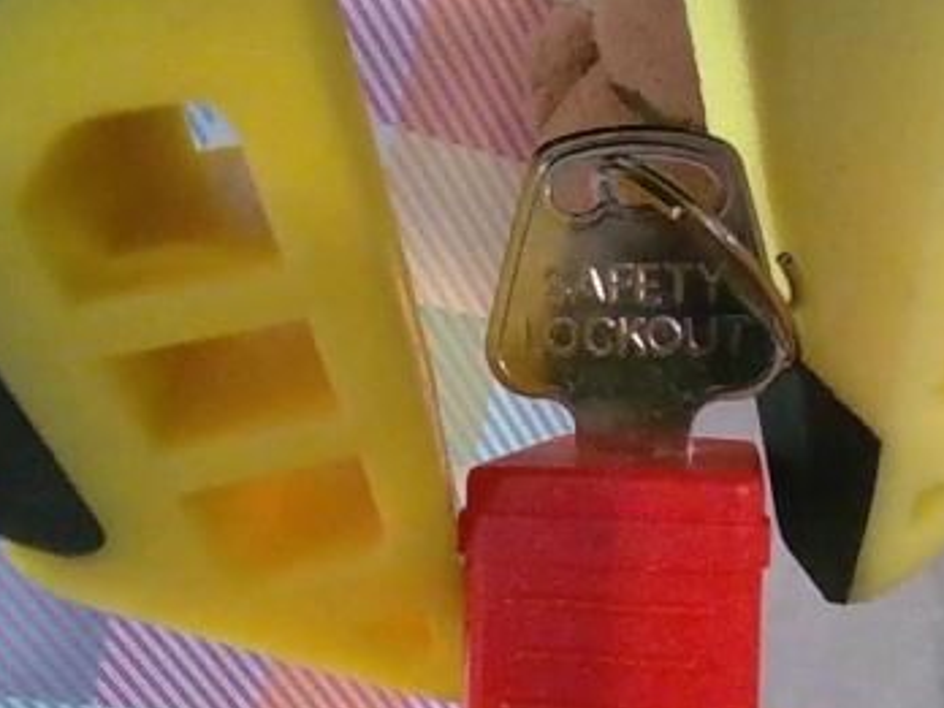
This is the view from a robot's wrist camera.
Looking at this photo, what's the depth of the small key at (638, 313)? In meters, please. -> about 0.07 m
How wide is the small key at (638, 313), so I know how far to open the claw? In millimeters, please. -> about 19 mm
